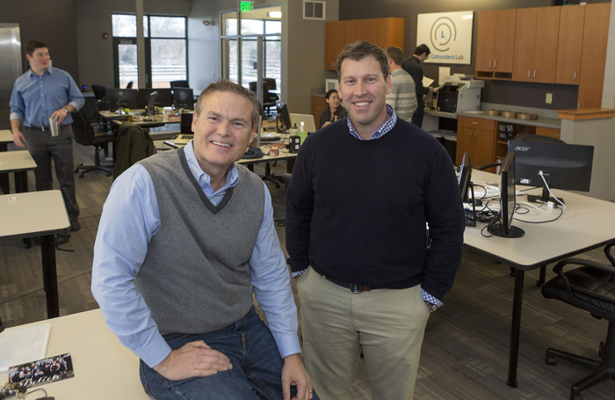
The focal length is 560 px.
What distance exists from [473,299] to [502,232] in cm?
104

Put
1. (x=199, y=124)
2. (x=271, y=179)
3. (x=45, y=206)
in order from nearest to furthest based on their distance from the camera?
1. (x=199, y=124)
2. (x=45, y=206)
3. (x=271, y=179)

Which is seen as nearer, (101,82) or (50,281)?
(50,281)

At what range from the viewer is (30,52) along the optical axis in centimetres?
504

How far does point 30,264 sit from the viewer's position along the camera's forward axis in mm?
4488

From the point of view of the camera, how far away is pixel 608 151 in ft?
20.9

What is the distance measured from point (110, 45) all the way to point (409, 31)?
762 cm

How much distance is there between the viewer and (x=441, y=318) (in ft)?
11.8

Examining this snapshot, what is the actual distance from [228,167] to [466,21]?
24.5 ft

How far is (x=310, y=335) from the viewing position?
6.91 ft

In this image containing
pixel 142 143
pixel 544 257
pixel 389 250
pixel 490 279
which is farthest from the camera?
pixel 142 143

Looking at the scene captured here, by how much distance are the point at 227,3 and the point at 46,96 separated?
7.95 m

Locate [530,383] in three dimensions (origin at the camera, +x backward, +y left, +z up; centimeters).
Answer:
(-289, -116, -96)

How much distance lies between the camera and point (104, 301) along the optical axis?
1392mm

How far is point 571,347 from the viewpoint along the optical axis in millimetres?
3252

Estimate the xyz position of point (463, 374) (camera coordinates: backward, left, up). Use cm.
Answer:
(-297, -83, -93)

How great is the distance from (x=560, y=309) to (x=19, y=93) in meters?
4.86

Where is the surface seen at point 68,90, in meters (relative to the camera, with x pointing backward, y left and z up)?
(-5.30, 2.28, 1.04)

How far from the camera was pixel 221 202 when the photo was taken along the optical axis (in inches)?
62.1

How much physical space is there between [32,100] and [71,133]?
44 centimetres

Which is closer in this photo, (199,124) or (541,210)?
(199,124)

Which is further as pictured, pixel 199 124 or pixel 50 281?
pixel 50 281

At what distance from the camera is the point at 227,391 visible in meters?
1.42
